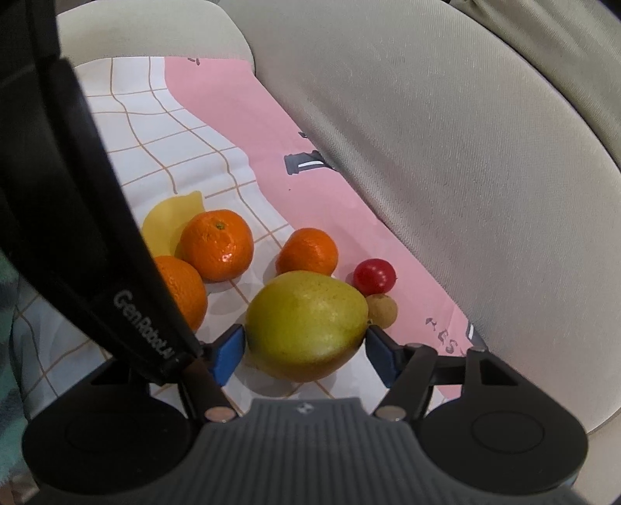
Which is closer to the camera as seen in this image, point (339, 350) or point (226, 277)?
point (339, 350)

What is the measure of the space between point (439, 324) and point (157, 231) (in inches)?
9.51

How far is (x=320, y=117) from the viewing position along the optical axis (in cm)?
32.6

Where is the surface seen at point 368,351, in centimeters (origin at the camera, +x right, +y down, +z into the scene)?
(2.8, 4.2, 12.7)

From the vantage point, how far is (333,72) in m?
0.303

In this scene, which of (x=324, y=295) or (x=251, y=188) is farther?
(x=251, y=188)

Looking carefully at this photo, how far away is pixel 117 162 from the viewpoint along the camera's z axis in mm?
178

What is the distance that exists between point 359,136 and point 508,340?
288 mm

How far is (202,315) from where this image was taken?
5.98 inches

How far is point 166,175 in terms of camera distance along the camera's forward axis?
7.34 inches

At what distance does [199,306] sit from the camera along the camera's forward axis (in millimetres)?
148

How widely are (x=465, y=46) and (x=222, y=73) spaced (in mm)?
305

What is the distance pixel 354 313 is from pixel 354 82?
0.286m

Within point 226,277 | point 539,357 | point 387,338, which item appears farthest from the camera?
point 539,357

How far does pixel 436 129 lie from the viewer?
0.860 feet

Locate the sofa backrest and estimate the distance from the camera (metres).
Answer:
[446,136], 0.258 metres

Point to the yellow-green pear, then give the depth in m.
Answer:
(307, 324), 0.121 m

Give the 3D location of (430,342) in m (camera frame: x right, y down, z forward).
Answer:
(0.102, 0.068, 0.222)

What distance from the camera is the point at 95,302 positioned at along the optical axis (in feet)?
0.124
